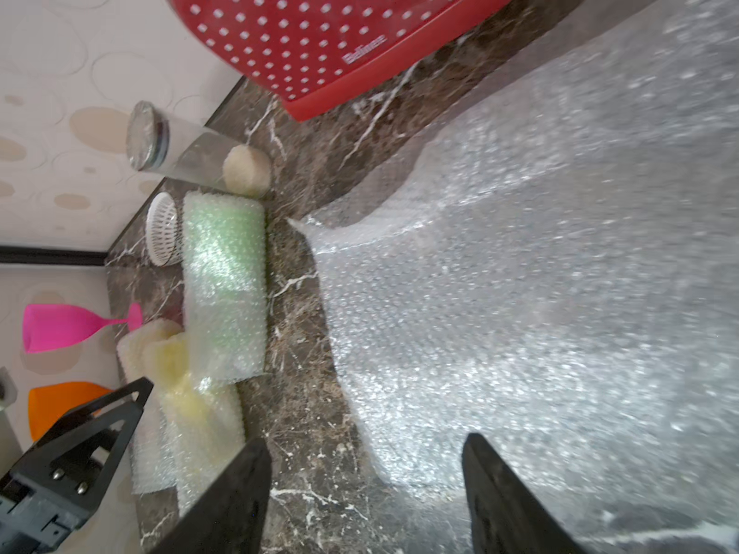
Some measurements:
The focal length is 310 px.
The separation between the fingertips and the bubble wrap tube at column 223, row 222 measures 0.35 metres.
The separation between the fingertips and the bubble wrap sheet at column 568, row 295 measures 0.22 metres.
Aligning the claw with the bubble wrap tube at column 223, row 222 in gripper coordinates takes 0.17 metres to the left and 0.03 metres down.
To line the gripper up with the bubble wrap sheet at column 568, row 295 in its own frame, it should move 0.16 metres to the right and 0.03 metres down.
